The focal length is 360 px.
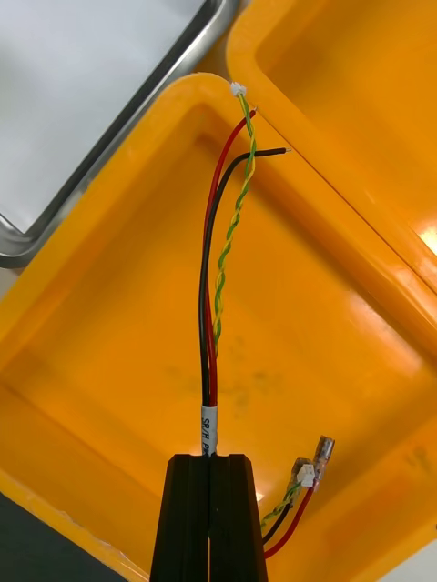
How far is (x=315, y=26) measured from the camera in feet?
0.775

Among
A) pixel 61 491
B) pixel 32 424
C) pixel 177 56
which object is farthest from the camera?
pixel 32 424

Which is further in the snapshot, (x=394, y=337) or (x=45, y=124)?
(x=394, y=337)

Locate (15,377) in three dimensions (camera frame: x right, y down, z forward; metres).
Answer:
(-0.168, 0.075, 0.305)

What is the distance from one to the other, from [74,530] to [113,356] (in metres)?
0.131

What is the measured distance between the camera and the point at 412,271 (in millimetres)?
211

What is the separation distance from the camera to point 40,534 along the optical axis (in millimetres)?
333

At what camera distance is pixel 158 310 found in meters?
0.287

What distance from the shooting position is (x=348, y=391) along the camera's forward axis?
0.302 metres

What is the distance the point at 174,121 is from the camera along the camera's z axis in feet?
0.631

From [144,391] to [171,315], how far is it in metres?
0.073

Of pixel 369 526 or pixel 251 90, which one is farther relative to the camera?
pixel 369 526

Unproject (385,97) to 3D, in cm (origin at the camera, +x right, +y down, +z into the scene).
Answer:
(12.1, -13.4, 24.6)

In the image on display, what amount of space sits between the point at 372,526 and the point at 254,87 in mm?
332

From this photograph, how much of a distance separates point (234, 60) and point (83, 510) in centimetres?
32.2

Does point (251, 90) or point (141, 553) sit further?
point (141, 553)

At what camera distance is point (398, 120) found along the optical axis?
0.816ft

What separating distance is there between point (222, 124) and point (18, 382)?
0.871ft

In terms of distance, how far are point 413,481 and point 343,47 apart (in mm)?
330

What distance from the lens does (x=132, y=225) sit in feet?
0.890

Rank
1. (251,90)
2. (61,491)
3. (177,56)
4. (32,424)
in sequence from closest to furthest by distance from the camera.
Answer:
1. (251,90)
2. (177,56)
3. (61,491)
4. (32,424)

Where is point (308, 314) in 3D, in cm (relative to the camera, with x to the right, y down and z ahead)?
(7.7, 1.9, 28.6)

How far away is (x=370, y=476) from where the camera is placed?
31.6 centimetres
